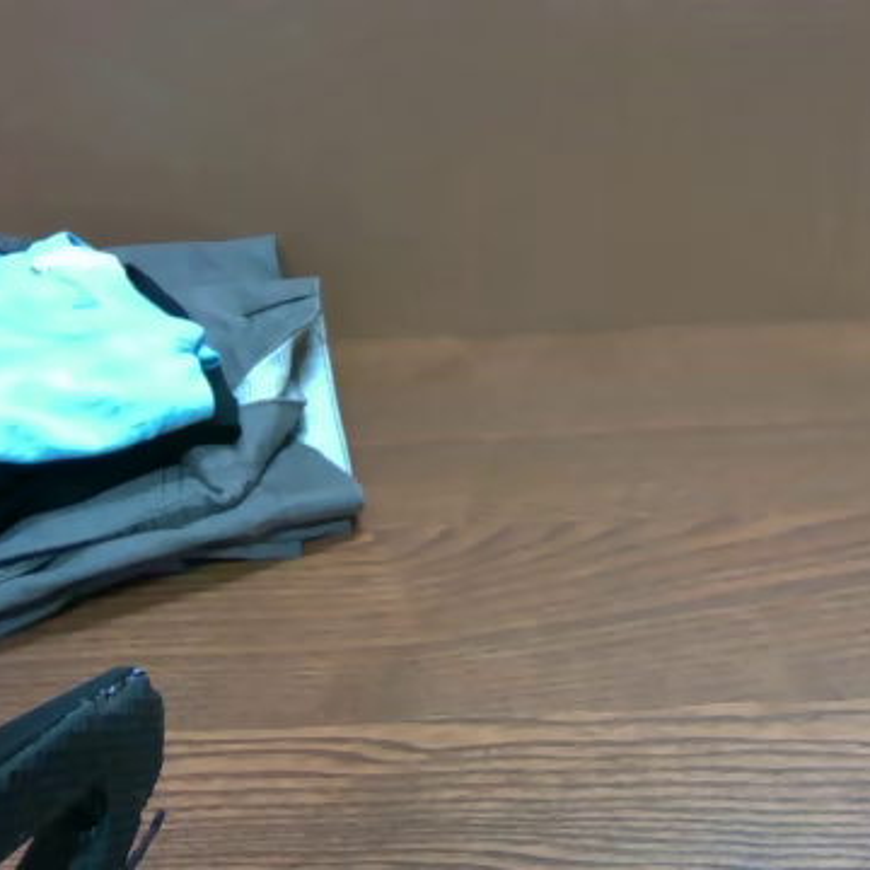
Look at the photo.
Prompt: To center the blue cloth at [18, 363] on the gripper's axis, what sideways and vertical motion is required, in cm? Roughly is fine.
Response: Left by 24 centimetres, down by 6 centimetres

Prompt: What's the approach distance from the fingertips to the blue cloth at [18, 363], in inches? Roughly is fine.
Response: 11 inches

